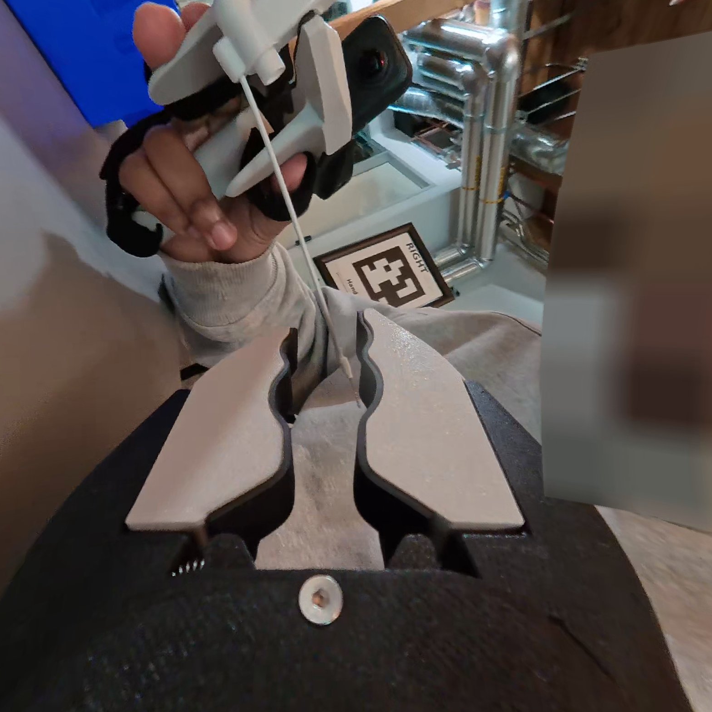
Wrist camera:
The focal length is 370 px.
<question>Find the distance between the point at 286,171 and the framed marker card at 391,274. Give it in inches. Leave out the unit.</question>
<answer>31.8</answer>
<question>depth of the framed marker card at 391,274
Give it in inches. Leave out the unit.</question>
<answer>37.6</answer>
<question>From the camera's point of view, which is nearer: the point at 109,447 or the point at 79,291?</question>
<answer>point at 109,447</answer>
<question>If you measured straight from the point at 412,13 to the point at 663,626 with a ruler, what would you get? Give it in inches. Leave out the unit.</question>
<answer>127.8</answer>
<question>What's the camera's distance to the point at 412,13? Give it in inches. Leave out the unit.</question>
<answer>94.6</answer>
